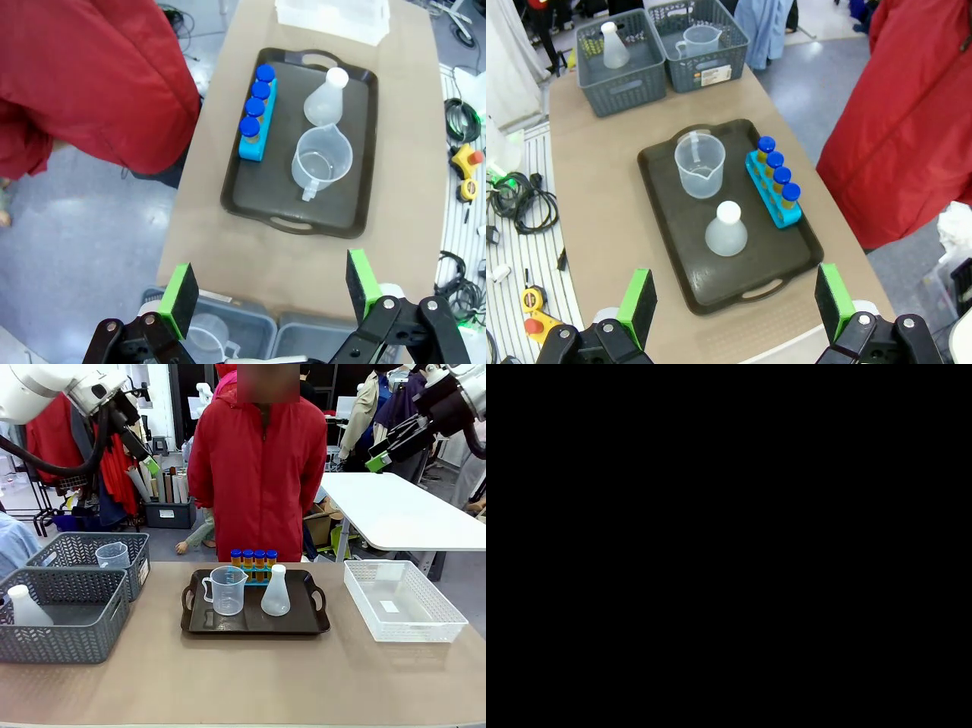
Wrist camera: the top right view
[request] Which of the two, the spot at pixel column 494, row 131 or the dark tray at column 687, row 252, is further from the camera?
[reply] Probably the spot at pixel column 494, row 131.
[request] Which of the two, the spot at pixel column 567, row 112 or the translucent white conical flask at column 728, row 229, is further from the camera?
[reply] Probably the spot at pixel column 567, row 112.
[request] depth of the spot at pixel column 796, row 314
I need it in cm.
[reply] It's roughly 54.2 centimetres from the lens.
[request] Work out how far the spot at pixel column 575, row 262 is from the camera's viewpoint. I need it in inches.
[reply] About 22.6 inches.
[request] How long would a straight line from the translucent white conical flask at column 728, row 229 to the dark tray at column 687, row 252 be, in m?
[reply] Somewhere around 0.125 metres.
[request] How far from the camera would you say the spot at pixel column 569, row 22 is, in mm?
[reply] 2349 millimetres from the camera.
